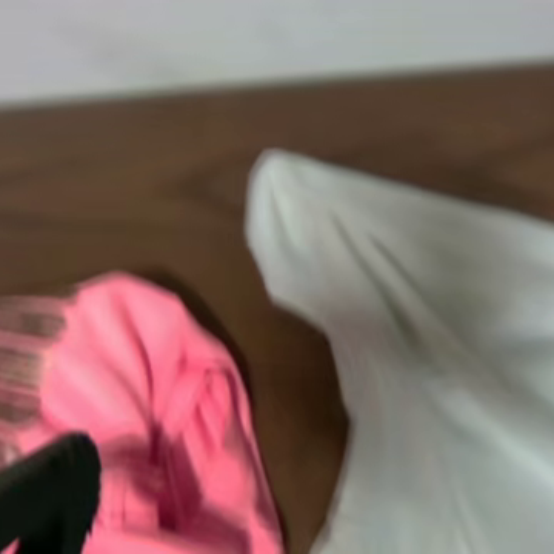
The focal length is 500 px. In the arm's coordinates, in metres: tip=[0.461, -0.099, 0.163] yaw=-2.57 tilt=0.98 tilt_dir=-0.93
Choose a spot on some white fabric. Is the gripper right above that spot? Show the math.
White fabric: at (519, 328)
Where the gripper would land: (356, 519)
Gap right in the image: about 0.093 m
Gap up in the image: about 0.098 m
Image right, in the arm's axes = (cos(yaw), sin(yaw)) = (cos(-2.57), sin(-2.57)) = (-0.841, -0.541)
Image up, in the arm's axes = (-sin(yaw), cos(yaw)) = (0.541, -0.841)
Move = gap right * image right + gap up * image up = 0.093 * (-0.841, -0.541) + 0.098 * (0.541, -0.841) = (-0.025, -0.133) m
Target = tip + move = (0.461, -0.099) + (-0.025, -0.133) = (0.436, -0.232) m
Length of the move = sqrt((-0.025)^2 + (-0.133)^2) = 0.135 m
Lined up (within 0.02 m)? 0.135 >= 0.02, so no
